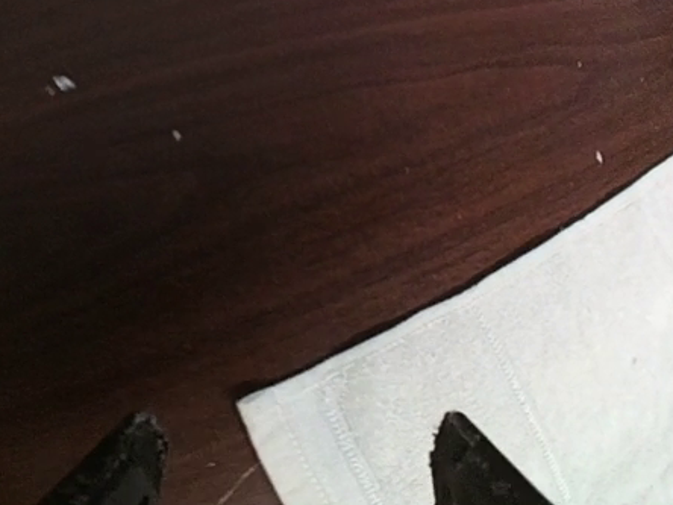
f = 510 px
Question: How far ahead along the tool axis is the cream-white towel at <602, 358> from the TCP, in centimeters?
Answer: 7.7

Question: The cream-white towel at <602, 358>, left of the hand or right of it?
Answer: right

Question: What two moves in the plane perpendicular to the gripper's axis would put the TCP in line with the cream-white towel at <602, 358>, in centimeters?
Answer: 13.7 to the right / 6.4 down

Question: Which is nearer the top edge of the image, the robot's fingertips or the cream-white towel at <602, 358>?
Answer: the cream-white towel at <602, 358>

